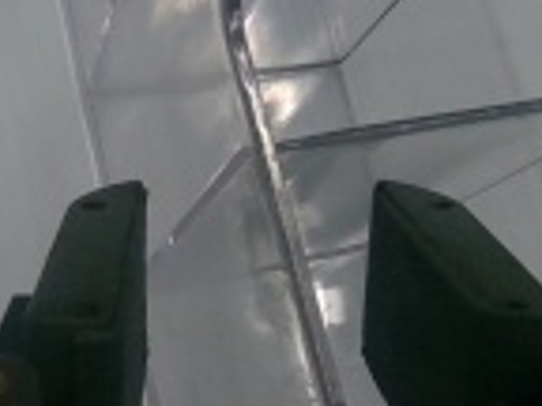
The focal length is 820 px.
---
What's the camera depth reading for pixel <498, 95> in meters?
Looks like 0.208 meters.
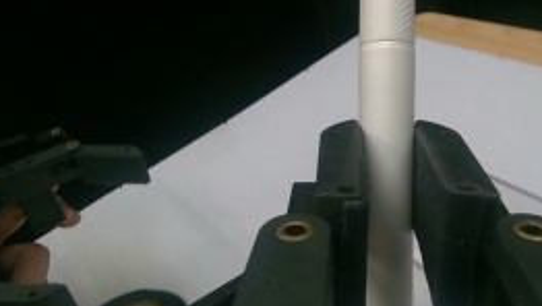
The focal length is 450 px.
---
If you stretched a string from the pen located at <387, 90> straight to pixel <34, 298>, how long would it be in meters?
That's roughly 0.182 meters.
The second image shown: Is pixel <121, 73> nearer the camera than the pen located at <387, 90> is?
No
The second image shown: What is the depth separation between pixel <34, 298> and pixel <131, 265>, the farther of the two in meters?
Pixel <131, 265> sits 0.190 meters further back.
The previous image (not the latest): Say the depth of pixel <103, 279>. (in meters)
Approximately 0.076 meters.
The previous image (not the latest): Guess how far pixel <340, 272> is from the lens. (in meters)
About 0.176 meters from the camera.
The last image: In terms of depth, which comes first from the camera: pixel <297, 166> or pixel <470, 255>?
Pixel <470, 255>, I think.
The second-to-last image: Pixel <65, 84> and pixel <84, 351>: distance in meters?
Around 0.112 meters.
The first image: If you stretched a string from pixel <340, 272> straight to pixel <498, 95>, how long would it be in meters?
0.066 meters or so.
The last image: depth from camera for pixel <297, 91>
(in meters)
Around 0.532 meters.
